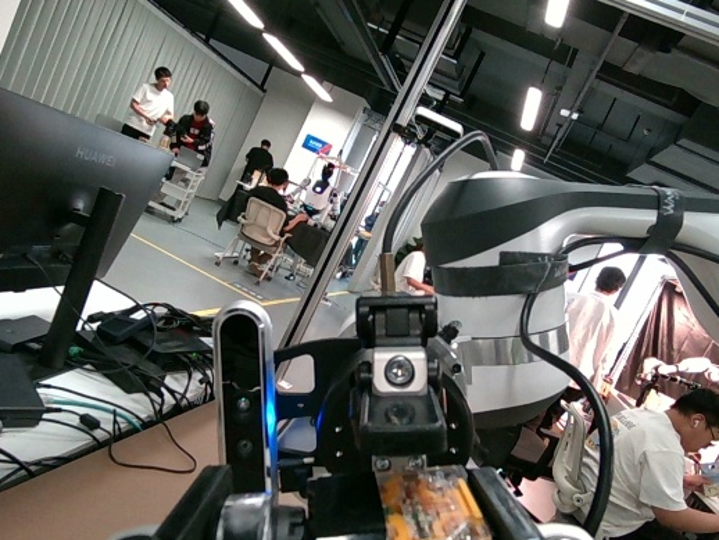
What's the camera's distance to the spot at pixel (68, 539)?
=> About 25.1 inches
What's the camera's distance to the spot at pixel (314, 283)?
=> About 51.8 inches
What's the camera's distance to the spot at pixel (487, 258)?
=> About 14.7 inches
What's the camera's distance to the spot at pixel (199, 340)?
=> About 49.1 inches
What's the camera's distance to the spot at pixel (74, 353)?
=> About 39.6 inches
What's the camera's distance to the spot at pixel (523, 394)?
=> About 14.8 inches
